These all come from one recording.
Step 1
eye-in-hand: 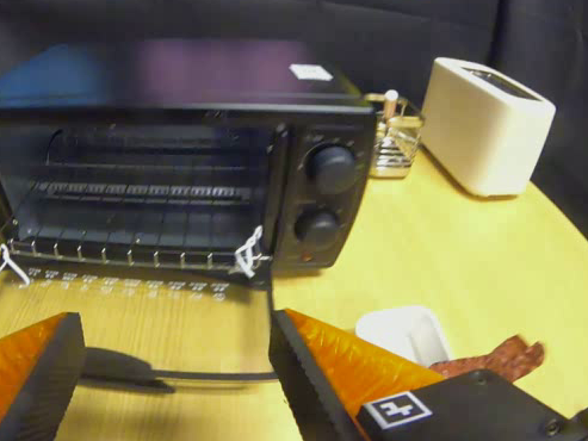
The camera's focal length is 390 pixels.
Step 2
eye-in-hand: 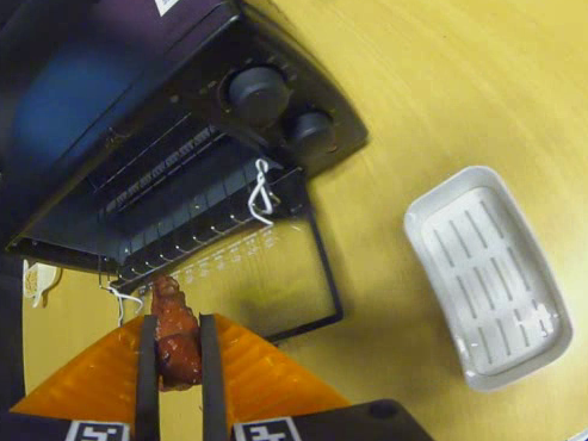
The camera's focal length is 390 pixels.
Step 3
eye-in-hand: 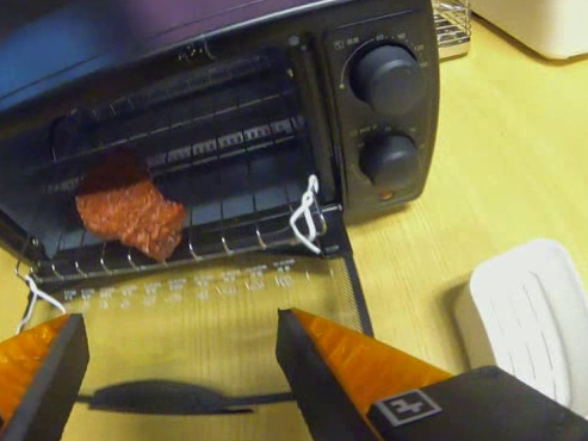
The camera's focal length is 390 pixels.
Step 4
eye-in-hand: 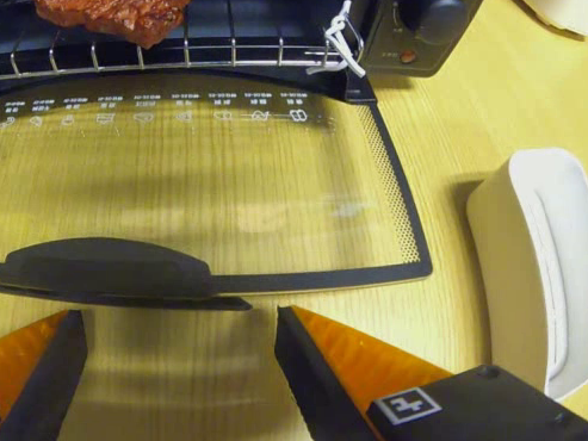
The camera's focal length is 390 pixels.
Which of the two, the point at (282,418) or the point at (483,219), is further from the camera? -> point at (483,219)
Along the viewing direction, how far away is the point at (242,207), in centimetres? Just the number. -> 19.5
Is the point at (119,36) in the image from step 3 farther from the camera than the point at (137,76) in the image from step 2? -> no
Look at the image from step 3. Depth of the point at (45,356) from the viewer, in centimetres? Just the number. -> 10.0
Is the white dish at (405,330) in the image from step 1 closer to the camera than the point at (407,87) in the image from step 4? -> no
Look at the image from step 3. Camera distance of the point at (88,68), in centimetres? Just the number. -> 16.0
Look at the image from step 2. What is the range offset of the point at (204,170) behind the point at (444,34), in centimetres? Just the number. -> 9.6
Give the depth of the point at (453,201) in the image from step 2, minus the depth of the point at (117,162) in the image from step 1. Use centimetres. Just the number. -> -16.2
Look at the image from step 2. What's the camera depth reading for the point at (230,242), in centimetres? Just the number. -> 39.9
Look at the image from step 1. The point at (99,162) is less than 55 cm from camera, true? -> yes
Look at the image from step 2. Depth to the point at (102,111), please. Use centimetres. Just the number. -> 23.1
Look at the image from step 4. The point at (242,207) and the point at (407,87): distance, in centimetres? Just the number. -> 16.1
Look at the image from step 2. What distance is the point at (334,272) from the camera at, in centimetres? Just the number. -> 32.6
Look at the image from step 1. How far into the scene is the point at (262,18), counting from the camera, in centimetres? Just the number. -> 70.9
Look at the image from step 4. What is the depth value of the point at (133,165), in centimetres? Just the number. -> 19.4
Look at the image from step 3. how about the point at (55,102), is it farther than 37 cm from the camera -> no
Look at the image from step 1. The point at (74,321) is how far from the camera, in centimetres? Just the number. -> 12.9
